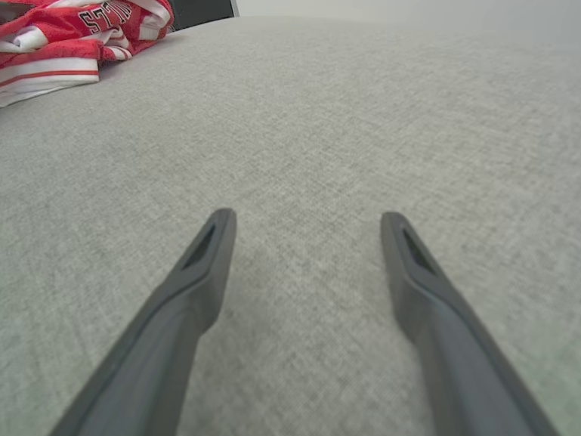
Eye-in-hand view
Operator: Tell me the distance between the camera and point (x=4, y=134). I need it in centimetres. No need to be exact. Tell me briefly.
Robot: 24 cm, roughly.
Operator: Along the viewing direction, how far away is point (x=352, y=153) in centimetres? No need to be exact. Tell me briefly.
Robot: About 14 cm from the camera.
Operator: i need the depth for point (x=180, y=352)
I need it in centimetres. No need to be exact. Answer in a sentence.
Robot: It's 7 cm away.
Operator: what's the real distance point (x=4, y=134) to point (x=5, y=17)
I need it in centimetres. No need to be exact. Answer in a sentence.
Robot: My estimate is 11 cm.
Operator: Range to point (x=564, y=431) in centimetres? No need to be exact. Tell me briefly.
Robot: Estimated at 6 cm.
